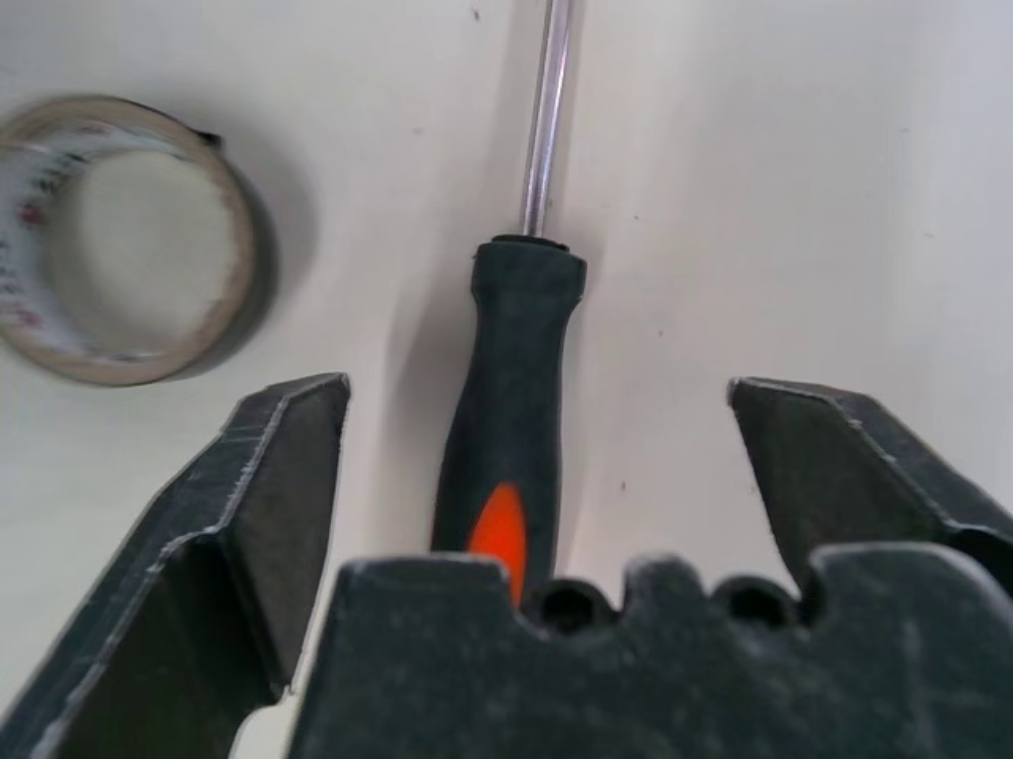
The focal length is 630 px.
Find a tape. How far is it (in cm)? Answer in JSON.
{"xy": [117, 237], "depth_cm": 13.0}
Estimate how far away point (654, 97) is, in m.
0.134
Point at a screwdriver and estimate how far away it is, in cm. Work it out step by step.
Pixel: (507, 427)
Endpoints: (473, 293), (575, 305)
Apparent span = √((575 - 473)² + (305 - 293)²) = 103 px
Real span ≈ 2.0 cm
Depth = focal length · real span / apparent span = 630 · 2.0 / 103 = 12.2 cm
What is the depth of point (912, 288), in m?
0.141
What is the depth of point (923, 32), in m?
0.139
